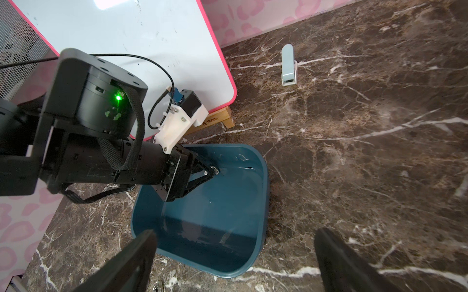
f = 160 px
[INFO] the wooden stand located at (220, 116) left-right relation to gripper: Left
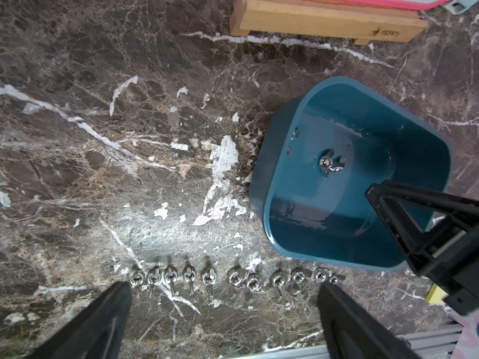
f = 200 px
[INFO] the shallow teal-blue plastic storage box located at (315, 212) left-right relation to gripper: Right
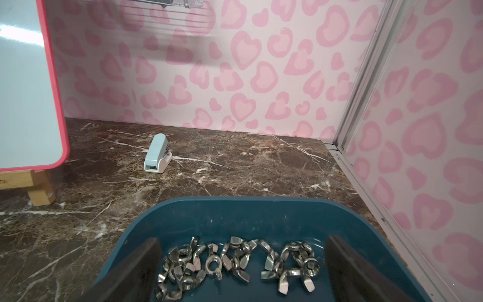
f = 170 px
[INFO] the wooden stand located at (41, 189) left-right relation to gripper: Left
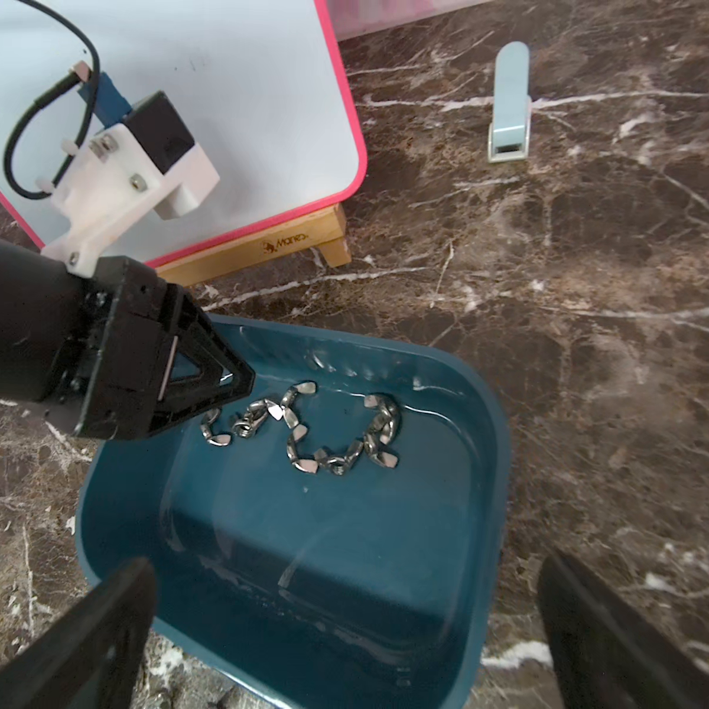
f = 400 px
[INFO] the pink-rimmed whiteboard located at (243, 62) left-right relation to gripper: Left
